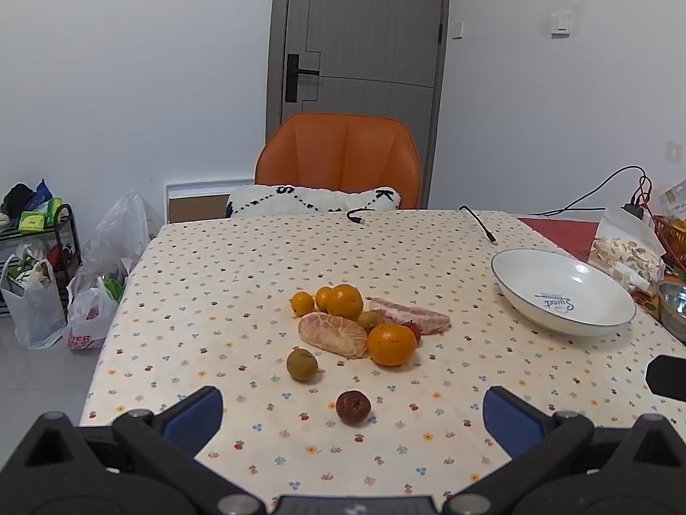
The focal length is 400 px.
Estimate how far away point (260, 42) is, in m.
1.515
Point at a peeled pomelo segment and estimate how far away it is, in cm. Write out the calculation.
Pixel: (331, 333)
Opposite edges: (328, 350), (339, 316)
Size in the image = √((339 − 328)² + (350 − 316)²) = 36 px
True size ≈ 3.5 cm
Depth = focal length × true size ÷ size in the image = 400 × 3.5 ÷ 36 = 38.9 cm
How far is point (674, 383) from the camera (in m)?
0.135
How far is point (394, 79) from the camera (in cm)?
178.1
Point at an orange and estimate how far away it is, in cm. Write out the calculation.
Pixel: (390, 345)
Opposite edges: (366, 345), (416, 345)
Size in the image = 416 − 366 = 50 px
True size ≈ 4.6 cm
Depth = focal length × true size ÷ size in the image = 400 × 4.6 ÷ 50 = 36.8 cm
